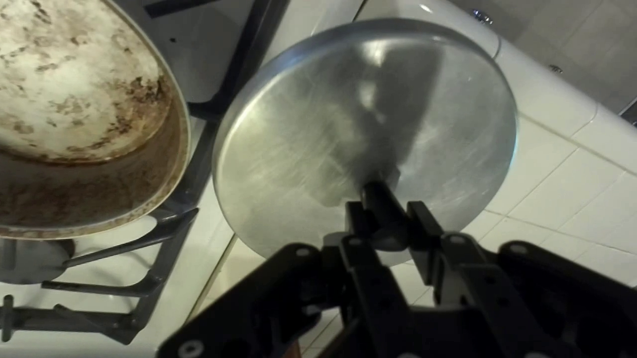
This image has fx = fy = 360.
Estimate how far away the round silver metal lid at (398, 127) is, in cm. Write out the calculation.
True size ≈ 13.6 cm
Edges: (214, 153), (515, 111)
Size in pixels = √((515 − 214)² + (153 − 111)²) = 304 px
Distance = focal length × true size ÷ size in pixels = 360 × 13.6 ÷ 304 = 16.1 cm
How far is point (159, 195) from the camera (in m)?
0.222
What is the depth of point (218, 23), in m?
0.267
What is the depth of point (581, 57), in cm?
147.7
